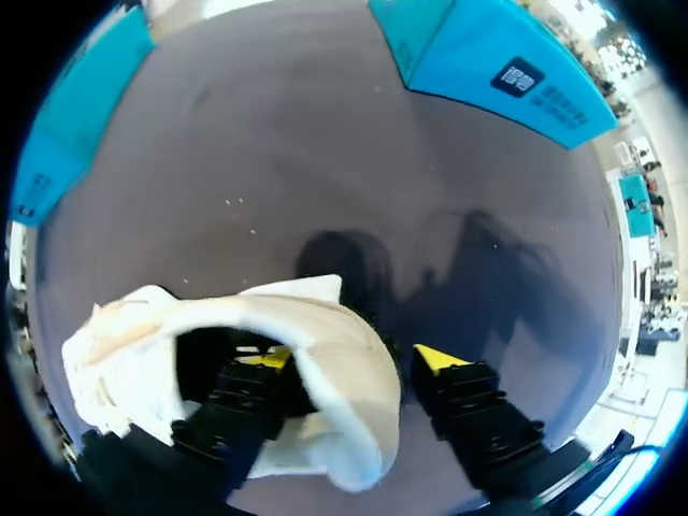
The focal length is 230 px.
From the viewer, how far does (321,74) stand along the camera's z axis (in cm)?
16.5

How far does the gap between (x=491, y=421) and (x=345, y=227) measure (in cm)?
14.5

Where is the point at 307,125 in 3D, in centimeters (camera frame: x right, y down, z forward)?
(-4.3, -11.6, 16.0)

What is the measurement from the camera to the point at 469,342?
175 millimetres

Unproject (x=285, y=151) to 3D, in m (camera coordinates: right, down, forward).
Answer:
(-0.058, -0.089, 0.156)

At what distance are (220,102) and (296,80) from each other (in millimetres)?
77

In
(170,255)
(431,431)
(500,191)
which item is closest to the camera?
(170,255)

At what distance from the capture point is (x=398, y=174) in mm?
171

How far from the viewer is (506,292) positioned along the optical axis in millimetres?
185

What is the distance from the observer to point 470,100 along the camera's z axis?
0.186 meters

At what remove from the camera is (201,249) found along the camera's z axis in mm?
142

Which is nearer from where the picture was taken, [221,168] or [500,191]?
[221,168]

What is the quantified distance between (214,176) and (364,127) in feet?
0.433

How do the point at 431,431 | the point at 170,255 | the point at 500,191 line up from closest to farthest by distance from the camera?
the point at 170,255 < the point at 431,431 < the point at 500,191

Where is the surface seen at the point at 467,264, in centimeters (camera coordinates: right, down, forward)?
(9.2, 0.1, 17.8)

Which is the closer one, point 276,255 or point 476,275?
point 276,255

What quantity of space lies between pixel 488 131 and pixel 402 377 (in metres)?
0.270

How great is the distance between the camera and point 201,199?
5.62 inches

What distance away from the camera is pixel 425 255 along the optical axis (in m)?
0.171

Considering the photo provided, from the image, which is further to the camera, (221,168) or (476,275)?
(476,275)

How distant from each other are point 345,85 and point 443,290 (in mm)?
210

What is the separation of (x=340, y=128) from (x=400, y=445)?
0.948ft

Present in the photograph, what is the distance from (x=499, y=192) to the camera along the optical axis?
190 mm
